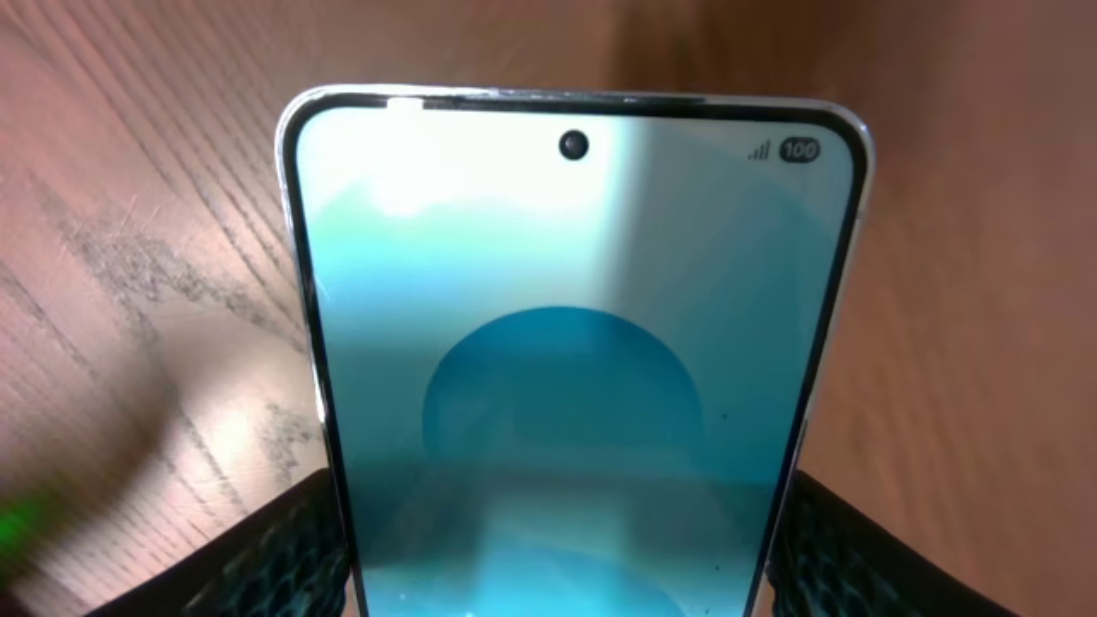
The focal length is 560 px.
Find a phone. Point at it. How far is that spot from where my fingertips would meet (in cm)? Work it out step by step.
Where the fingertips would meet: at (547, 506), depth ~ 9.5 cm
Phone: at (573, 249), depth ~ 7.0 cm
Forward = object depth - fingertip depth = 7.0 - 9.5 = -2.5 cm
Right of the fingertips ~ 0.4 cm
Down from the fingertips ~ -4.1 cm
Distance = sqrt(forward**2 + right**2 + down**2) = sqrt((-2.5)**2 + 0.4**2 + (-4.1)**2) = 4.8 cm
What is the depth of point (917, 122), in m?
0.247
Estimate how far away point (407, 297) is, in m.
0.073
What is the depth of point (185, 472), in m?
0.245
